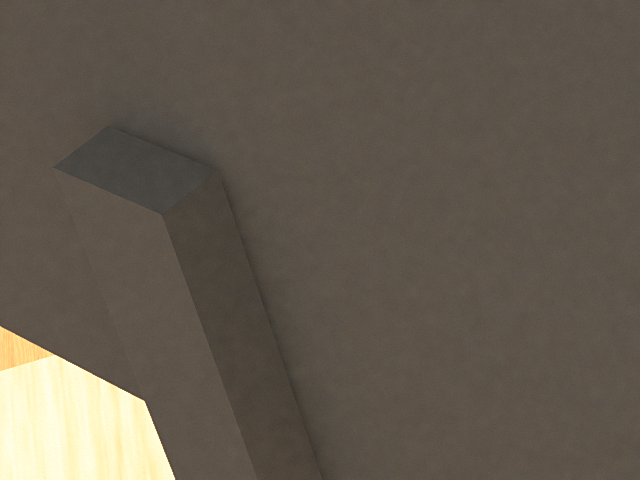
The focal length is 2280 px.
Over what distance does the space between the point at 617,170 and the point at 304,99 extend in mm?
120

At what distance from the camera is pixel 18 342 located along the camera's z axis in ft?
7.287

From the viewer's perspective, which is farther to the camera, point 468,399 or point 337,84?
point 468,399

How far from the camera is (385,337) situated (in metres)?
0.715

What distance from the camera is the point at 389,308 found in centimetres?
70.3

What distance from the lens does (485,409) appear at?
698mm

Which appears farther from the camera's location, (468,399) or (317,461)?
(317,461)

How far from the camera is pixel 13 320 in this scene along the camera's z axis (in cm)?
92.9

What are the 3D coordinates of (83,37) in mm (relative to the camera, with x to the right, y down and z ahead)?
(-77, -66, 739)

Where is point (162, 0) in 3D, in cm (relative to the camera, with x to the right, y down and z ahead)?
(-4.7, -7.2, 68.8)

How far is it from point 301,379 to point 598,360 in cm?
16.3

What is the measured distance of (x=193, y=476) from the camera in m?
0.821

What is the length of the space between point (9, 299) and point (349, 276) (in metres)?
0.249

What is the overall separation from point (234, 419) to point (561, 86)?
0.235 meters

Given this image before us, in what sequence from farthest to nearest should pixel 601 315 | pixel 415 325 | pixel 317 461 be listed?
pixel 317 461 → pixel 415 325 → pixel 601 315

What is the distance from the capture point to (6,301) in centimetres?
92.2

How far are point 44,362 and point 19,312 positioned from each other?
8.50 inches

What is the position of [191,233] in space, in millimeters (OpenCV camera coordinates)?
(-41, -2, 725)

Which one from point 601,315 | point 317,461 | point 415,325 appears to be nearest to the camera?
point 601,315

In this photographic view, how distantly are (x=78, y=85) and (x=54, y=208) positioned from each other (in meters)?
0.085

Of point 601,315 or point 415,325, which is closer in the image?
point 601,315

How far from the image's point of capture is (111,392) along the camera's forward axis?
1.101m

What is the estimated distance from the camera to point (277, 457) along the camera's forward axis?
786 millimetres
